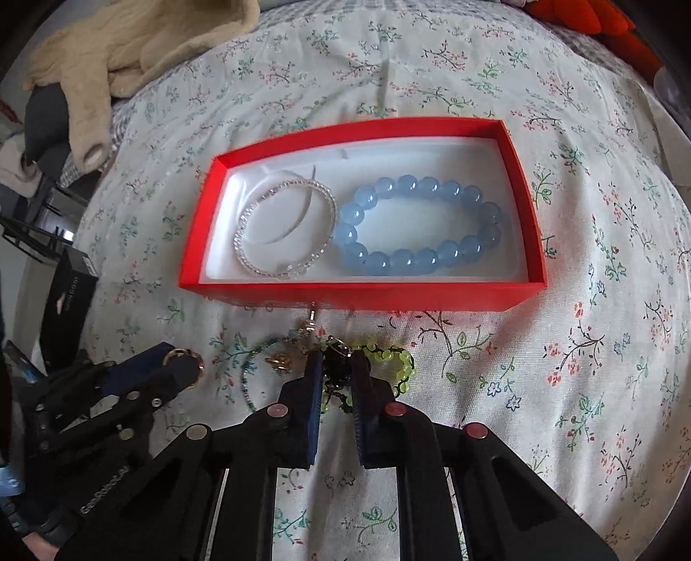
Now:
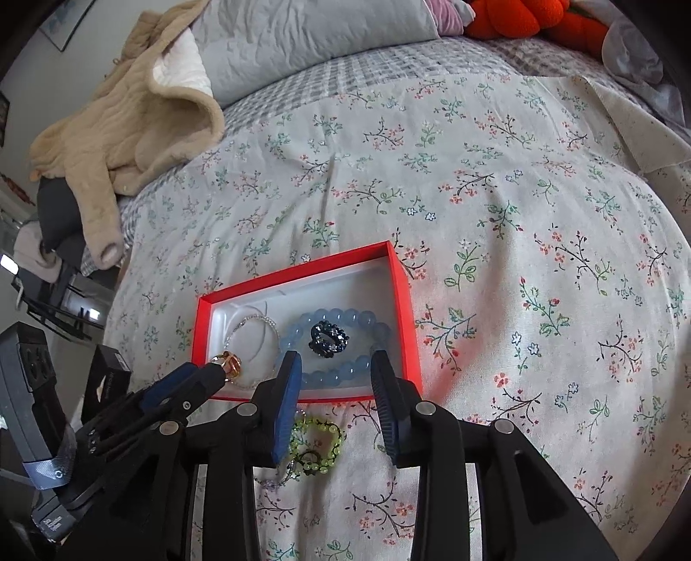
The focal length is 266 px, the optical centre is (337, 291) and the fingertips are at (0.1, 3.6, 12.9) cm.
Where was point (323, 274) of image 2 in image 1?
[409, 139]
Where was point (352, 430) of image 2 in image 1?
[415, 350]
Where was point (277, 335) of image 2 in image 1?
[331, 205]
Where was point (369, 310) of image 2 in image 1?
[476, 186]
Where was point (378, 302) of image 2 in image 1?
[483, 183]
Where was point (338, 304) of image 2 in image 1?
[432, 175]
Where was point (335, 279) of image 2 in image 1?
[425, 149]
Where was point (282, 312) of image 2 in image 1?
[340, 178]
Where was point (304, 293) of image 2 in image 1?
[377, 158]
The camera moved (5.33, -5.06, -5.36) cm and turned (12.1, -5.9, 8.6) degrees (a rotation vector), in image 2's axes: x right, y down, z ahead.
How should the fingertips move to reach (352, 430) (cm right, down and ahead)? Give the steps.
Match in image 1: (415, 350)
Lens distortion: noticeable, but triangulation still works here
Without the rotation = (415, 350) rotated by (-12.1, 5.9, -8.6) degrees = (466, 400)
Parallax in x = 466 − 352 = 114 px
Pixels from centre = 466 − 337 = 129 px
Depth = (focal length × move right − pixels from centre × move ahead) ÷ parallax = (266 × 5.33 − 129 × (-5.36)) ÷ 114 = (1417.78 − (-691.44)) ÷ 114 = 2109.22 ÷ 114 = 18.5 cm
Right of the camera ≈ 1.1 cm
Down from the camera ≈ 10.8 cm
From the fingertips = (right, down, depth) − fingertips = (1.1, 10.8, 18.5) − (0.1, 3.6, 12.9) = (1.0, 7.2, 5.6) cm
Between the fingers? no
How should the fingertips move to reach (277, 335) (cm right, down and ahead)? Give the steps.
Match in image 1: (331, 205)
Lens distortion: small
Without the rotation = (331, 205) rotated by (-12.1, 5.9, -8.6) degrees = (350, 263)
Parallax in x = 350 − 277 = 73 px
Pixels from centre = 350 − 337 = 13 px
Depth = (focal length × move right − pixels from centre × move ahead) ÷ parallax = (266 × 5.33 − 13 × (-5.36)) ÷ 73 = (1417.78 − (-69.68)) ÷ 73 = 1487.46 ÷ 73 = 20.4 cm
Right of the camera ≈ -4.8 cm
Down from the camera ≈ 3.4 cm
From the fingertips = (right, down, depth) − fingertips = (-4.8, 3.4, 20.4) − (0.1, 3.6, 12.9) = (-4.9, -0.2, 7.5) cm
Between the fingers? no
